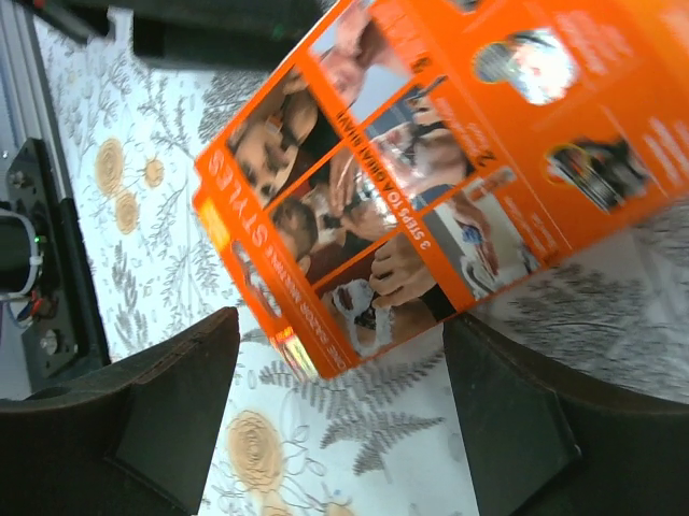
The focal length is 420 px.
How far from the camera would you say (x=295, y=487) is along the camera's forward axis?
195mm

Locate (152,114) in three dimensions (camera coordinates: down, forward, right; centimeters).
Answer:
(-9.2, 26.1, -12.0)

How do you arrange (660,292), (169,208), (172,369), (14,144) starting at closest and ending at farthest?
1. (172,369)
2. (660,292)
3. (169,208)
4. (14,144)

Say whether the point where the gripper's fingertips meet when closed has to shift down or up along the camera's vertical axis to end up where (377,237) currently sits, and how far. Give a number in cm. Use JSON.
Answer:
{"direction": "up", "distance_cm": 2.7}

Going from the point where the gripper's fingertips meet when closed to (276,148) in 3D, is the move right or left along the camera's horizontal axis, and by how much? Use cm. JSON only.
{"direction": "left", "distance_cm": 2.0}

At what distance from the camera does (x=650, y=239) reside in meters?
0.118

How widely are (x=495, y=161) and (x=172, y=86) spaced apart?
0.215 m

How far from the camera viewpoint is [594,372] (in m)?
0.126

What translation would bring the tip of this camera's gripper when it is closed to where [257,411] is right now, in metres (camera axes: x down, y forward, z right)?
(0.055, 0.060, -0.042)

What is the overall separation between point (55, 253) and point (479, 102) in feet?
1.137

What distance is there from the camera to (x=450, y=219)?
4.48 inches

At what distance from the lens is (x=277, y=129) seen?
0.131 meters

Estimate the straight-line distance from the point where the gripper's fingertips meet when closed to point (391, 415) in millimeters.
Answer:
48

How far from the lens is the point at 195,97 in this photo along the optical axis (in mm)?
236

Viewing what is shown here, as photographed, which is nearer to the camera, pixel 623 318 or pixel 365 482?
pixel 623 318

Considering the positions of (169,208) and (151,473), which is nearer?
(151,473)

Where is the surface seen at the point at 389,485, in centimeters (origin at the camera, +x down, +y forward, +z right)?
(8.9, 16.7, 1.8)

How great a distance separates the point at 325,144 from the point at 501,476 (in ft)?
0.321

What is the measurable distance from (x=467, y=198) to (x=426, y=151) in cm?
1.7

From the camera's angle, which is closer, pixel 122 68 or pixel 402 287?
pixel 402 287

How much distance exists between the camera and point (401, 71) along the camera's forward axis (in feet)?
0.365

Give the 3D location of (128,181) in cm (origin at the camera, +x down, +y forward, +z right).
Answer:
(-5.4, 27.7, -14.3)

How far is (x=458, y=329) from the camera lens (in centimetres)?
13.2

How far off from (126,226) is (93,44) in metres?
0.143

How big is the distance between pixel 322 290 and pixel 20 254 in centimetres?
30.4

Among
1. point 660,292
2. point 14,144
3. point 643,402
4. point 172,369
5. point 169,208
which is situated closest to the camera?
point 643,402

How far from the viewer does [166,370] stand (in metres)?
0.089
